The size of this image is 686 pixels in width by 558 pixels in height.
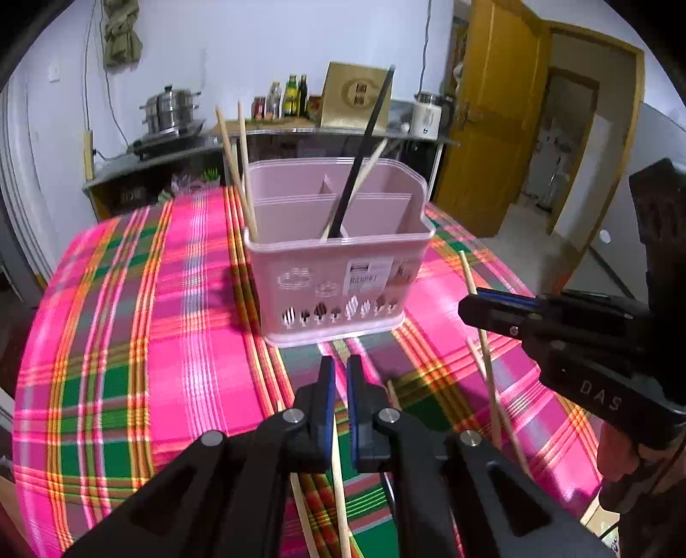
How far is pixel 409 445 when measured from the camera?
64 mm

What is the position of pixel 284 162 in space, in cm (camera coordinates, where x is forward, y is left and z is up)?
(21.5, 5.0, 12.0)

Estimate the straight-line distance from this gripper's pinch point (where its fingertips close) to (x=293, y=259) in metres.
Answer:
0.083

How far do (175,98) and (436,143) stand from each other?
1265 millimetres

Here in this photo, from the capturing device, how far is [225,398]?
0.646ft

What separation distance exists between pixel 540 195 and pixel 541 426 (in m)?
4.124

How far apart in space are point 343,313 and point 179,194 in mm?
1095

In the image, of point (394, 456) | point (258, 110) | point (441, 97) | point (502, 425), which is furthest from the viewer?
point (258, 110)

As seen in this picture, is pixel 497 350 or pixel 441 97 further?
pixel 441 97

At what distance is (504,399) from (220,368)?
0.904 ft

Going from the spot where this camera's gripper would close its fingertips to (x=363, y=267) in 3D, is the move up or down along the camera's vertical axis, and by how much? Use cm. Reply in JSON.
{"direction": "up", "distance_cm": 5.6}

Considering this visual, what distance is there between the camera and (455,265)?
35.4 centimetres

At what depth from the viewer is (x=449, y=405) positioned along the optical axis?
0.683ft

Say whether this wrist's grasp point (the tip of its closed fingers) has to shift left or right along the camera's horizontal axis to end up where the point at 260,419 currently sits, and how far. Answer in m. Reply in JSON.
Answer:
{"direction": "left", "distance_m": 0.063}

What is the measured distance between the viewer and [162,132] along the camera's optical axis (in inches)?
30.15

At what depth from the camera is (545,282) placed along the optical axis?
1.577m

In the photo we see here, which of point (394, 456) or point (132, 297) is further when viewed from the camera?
point (132, 297)

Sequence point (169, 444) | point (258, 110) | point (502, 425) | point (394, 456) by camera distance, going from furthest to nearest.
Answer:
1. point (258, 110)
2. point (502, 425)
3. point (169, 444)
4. point (394, 456)

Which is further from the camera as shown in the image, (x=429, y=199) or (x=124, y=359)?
(x=429, y=199)

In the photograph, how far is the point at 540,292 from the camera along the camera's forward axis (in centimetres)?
148.3

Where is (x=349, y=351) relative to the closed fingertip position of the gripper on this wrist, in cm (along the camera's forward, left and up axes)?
(11.3, -1.0, -1.8)

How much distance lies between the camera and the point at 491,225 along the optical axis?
5.976 ft

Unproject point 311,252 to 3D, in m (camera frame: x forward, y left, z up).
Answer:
(0.178, 0.019, 0.029)

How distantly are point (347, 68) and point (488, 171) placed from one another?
3.778 feet

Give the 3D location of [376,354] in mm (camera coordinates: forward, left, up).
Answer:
(243, -35, -56)

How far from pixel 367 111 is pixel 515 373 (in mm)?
1137

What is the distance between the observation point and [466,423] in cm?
19.5
